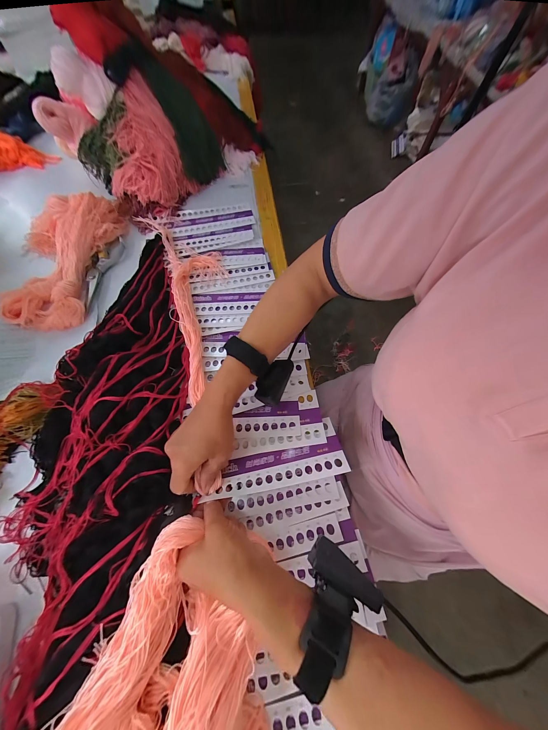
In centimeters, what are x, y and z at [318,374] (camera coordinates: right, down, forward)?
(21.2, 4.6, 112.3)

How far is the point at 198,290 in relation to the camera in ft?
1.564

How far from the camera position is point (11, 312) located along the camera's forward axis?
0.425 meters

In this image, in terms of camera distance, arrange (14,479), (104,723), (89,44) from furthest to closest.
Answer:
(89,44)
(14,479)
(104,723)

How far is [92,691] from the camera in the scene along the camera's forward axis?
215mm

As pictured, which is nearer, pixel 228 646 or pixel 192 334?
pixel 228 646

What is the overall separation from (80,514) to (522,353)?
458 millimetres

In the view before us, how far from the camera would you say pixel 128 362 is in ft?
1.208

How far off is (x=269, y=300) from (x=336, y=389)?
25.4cm

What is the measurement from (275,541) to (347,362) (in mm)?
941

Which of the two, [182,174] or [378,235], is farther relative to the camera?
[182,174]

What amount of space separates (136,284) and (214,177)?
1.437 feet

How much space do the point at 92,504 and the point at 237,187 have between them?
29.65 inches

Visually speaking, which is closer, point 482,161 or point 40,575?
point 482,161

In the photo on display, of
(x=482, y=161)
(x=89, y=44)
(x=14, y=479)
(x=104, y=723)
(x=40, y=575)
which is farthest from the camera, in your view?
(x=89, y=44)

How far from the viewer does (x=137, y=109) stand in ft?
1.713

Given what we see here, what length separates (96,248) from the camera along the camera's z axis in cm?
50.9

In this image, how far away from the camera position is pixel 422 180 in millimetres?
188

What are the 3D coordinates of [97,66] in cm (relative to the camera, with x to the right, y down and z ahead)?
(-36.8, -62.3, 49.4)

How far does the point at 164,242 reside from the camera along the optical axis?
1.659ft

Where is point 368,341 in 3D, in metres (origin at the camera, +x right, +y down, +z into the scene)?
(0.475, -0.117, 1.191)

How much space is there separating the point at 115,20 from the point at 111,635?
110.0 centimetres

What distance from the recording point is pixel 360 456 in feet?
1.192
